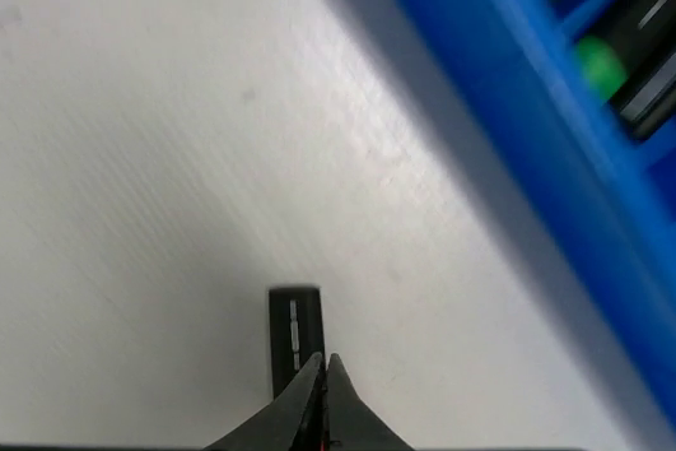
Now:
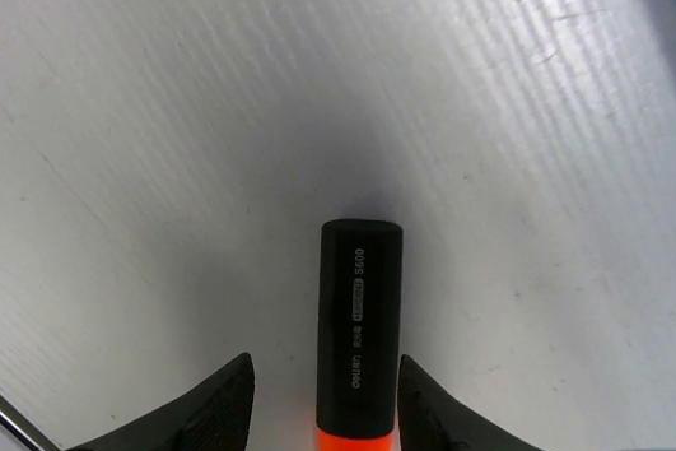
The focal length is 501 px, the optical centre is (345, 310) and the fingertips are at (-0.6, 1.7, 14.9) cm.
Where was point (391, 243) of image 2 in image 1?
[312, 295]
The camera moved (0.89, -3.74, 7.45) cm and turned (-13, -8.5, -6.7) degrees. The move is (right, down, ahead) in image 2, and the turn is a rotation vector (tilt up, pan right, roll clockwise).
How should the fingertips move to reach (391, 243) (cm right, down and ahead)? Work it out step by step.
Match in image 1: (312, 295)
Lens distortion: small
Corrected for the turn = (312, 295) rotated by (13, 8.5, 6.7) degrees = (396, 179)
Parallax in y = 179 − 243 = -64 px
Pixels from centre = 179 − 310 = -131 px
Depth = (focal length × move down − pixels from centre × move ahead) ÷ parallax = (501 × (-3.74) − (-131) × 7.45) ÷ (-64) = (-1873.74 − (-975.95)) ÷ (-64) = -897.79 ÷ (-64) = 14.0 cm
Right of the camera = (x − centre x) × depth ÷ focal length = (391 − 345) × 14.0 ÷ 501 = 1.3 cm
Down from the camera = (y − centre y) × depth ÷ focal length = (243 − 310) × 14.0 ÷ 501 = -1.9 cm
Offset = (right, down, depth) − fingertips = (1.3, -1.9, 14.0) − (-0.6, 1.7, 14.9) = (1.9, -3.6, -0.9) cm
Is that point where the fingertips would close? no
